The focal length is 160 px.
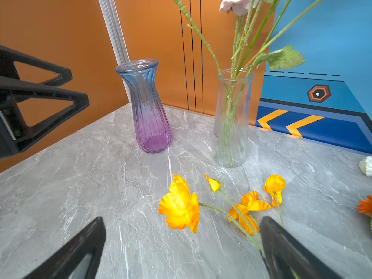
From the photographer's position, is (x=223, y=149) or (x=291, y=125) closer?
(x=223, y=149)

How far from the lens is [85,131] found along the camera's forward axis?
1.923ft

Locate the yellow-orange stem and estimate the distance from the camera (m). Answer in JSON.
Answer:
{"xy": [238, 212], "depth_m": 0.276}

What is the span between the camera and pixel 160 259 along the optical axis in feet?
0.840

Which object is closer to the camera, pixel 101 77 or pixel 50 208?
pixel 50 208

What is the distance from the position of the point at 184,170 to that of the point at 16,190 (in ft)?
1.432

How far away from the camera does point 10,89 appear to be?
12.4 cm

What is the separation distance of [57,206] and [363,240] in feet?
1.869

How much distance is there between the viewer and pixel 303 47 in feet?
1.233

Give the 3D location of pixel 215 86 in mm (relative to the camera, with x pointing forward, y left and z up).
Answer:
(555, -105, 180)

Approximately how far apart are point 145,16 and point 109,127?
41.2 cm

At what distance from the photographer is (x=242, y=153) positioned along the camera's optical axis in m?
0.380

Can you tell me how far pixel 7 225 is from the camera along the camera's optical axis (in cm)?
32.3

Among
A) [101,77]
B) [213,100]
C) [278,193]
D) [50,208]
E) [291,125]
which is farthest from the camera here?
[101,77]

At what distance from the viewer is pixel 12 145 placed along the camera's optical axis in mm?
137

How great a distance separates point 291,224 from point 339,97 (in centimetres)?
32.1

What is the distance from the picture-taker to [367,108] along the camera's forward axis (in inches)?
14.62

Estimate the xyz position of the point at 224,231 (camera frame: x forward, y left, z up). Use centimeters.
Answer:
(27.9, -6.8, -15.0)
